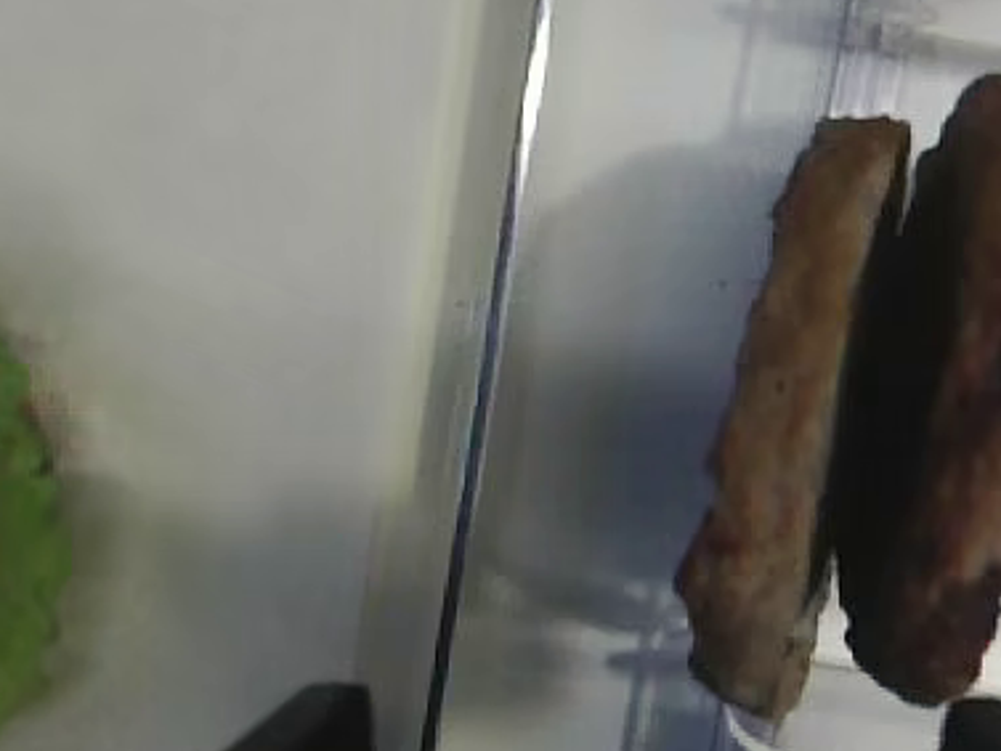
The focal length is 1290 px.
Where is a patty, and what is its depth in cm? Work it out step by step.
Pixel: (758, 561)
Opposite edges: (722, 698), (872, 120)
Apparent span = √((872 - 722)² + (698 - 120)²) = 597 px
Real span ≈ 8.0 cm
Depth = focal length · real span / apparent span = 1290 · 8.0 / 597 = 17.3 cm
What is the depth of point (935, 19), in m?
0.240
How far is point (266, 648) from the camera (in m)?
0.259
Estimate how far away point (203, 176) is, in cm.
24.5
